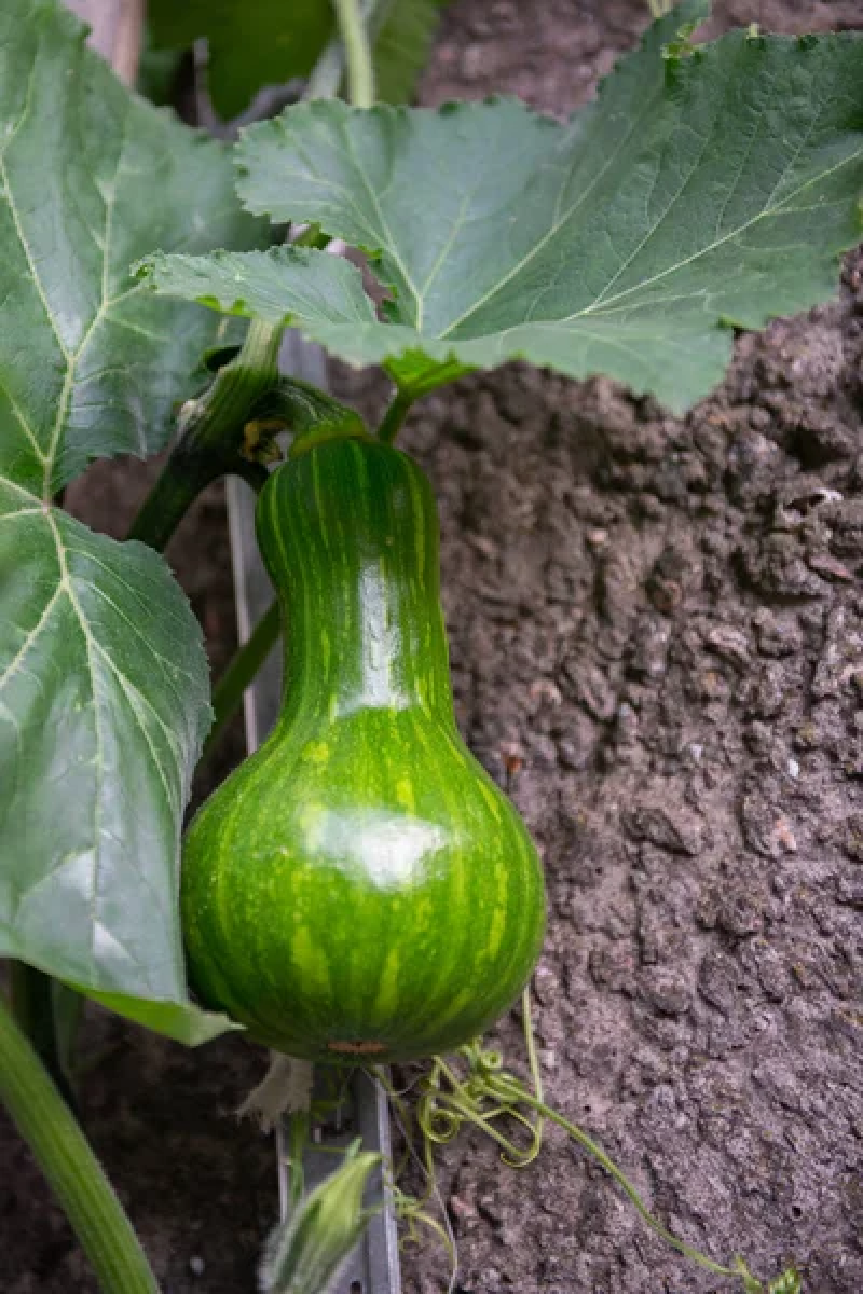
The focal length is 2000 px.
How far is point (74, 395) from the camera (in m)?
0.698
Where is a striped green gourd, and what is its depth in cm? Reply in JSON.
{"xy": [361, 796], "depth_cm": 62.6}
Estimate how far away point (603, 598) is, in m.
0.750
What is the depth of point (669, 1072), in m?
0.668
